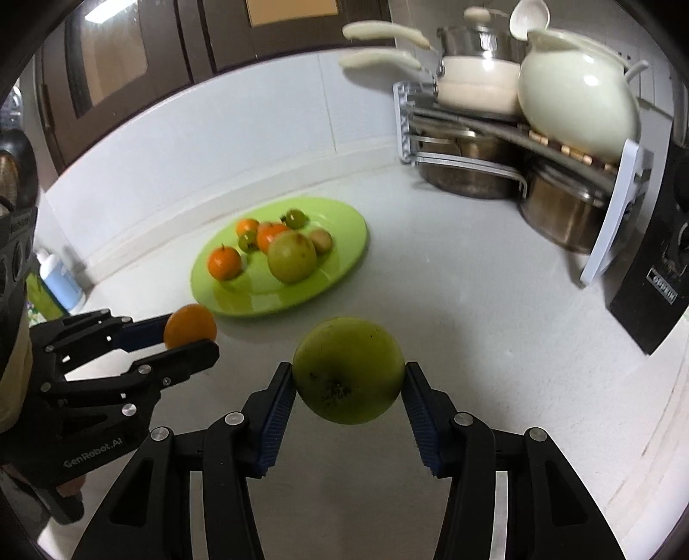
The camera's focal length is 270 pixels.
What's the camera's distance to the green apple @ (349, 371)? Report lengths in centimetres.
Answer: 9.9 centimetres
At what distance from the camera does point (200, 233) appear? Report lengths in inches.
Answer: 15.8 inches
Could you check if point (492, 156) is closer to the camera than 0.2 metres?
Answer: Nope
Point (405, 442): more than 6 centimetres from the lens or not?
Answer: Yep
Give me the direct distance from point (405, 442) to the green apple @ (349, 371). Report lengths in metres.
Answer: 0.093 metres
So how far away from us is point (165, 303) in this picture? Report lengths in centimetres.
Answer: 28.6 centimetres
